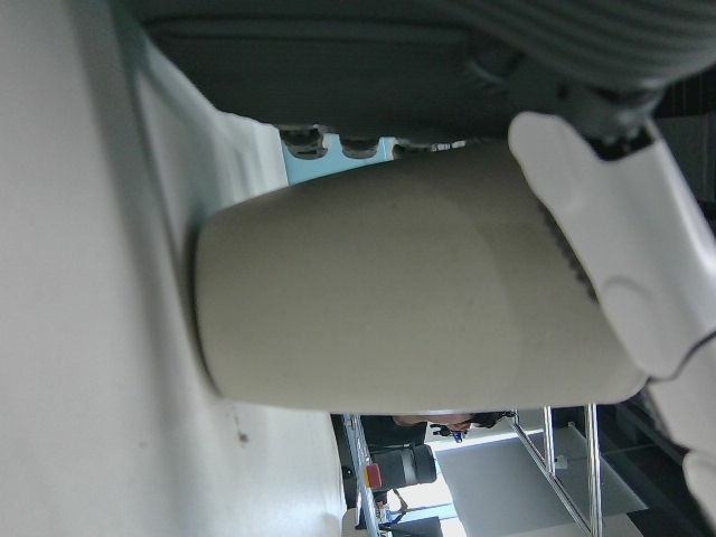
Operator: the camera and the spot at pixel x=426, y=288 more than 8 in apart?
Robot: no
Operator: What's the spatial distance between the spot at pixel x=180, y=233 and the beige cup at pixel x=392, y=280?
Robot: about 2.2 in
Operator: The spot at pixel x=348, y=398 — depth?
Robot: about 4.9 in
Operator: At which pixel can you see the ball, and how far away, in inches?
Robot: I don't see any ball in this image.
